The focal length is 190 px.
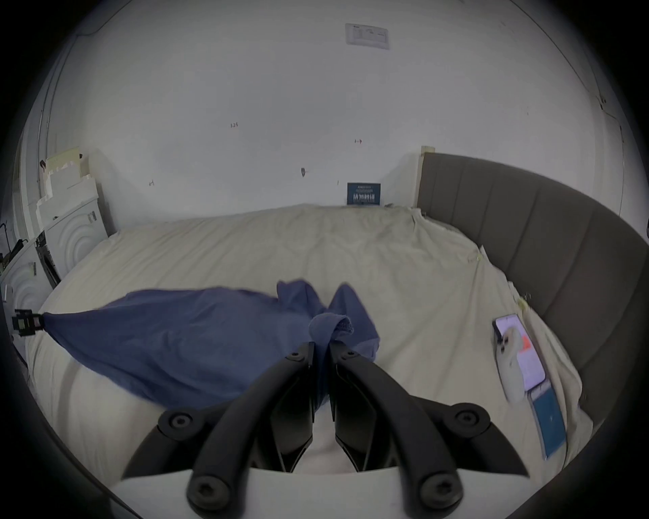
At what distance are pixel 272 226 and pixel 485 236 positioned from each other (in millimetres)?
723

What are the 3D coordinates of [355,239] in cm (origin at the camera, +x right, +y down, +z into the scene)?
(9.4, -6.3, 57.7)

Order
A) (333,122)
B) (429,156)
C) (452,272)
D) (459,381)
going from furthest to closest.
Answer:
(333,122) → (429,156) → (452,272) → (459,381)

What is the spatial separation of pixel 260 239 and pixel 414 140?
90.4 cm

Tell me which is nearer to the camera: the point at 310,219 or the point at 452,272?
the point at 452,272

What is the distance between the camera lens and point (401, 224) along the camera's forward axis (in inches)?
26.20

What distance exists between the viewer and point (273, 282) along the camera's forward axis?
0.414 m

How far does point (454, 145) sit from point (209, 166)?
4.475 ft

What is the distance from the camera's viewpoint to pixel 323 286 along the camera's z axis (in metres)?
0.400

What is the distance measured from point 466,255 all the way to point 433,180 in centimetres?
41.8

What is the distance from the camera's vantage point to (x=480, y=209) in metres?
0.444

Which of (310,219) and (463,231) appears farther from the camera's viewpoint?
(310,219)

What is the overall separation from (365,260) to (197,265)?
46.8cm

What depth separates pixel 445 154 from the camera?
0.610m

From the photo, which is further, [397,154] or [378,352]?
[397,154]

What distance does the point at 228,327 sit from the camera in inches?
11.01

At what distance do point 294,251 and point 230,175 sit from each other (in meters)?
0.681

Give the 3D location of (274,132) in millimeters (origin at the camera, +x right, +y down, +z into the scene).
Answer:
(-244, -619, 779)

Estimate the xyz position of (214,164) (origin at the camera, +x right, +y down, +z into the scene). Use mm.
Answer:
(-588, -507, 829)

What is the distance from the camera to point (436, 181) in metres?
0.679

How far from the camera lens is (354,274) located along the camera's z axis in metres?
0.431

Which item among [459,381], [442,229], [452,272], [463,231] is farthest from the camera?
[442,229]

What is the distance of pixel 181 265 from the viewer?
0.475 metres
